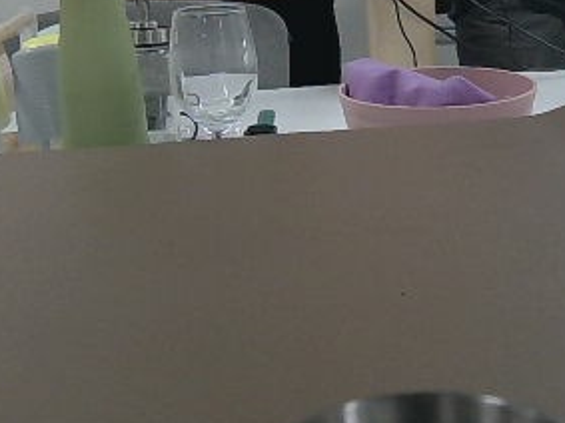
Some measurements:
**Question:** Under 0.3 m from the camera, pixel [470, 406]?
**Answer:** yes

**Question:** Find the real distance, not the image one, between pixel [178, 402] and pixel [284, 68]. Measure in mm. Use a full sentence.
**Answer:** distance from pixel [178, 402] to pixel [284, 68] is roughly 1111 mm

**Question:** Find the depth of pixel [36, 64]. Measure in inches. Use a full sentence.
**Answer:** From the lens, pixel [36, 64] is about 33.0 in away.

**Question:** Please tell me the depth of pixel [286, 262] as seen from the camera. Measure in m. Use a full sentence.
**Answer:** The camera sees pixel [286, 262] at a depth of 0.485 m.

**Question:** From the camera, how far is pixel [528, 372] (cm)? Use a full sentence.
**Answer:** Pixel [528, 372] is at a depth of 36.0 cm.

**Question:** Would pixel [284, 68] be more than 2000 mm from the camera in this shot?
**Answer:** no

